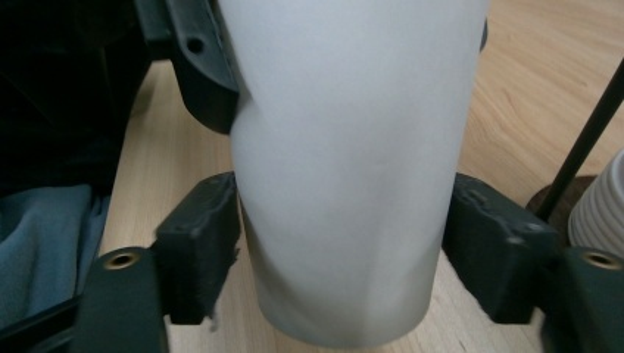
Find any cup. Give the pixel, then the depth in cm. If it isn't there, say 'skip'.
346,169, 6.2 cm
